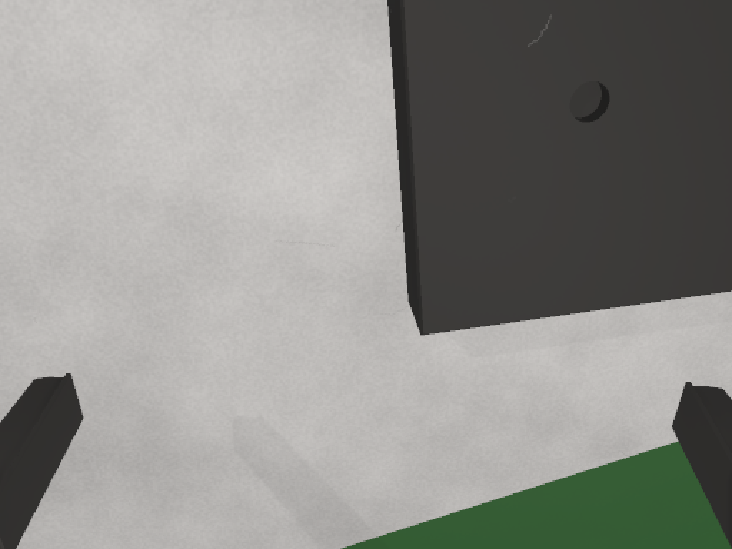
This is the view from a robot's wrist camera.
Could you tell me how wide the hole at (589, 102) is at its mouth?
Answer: 0.7 centimeters
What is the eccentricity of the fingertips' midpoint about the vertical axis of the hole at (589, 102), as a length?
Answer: 5.9 centimeters
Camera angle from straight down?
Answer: 28 degrees
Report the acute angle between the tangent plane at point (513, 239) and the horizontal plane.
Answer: 0 degrees
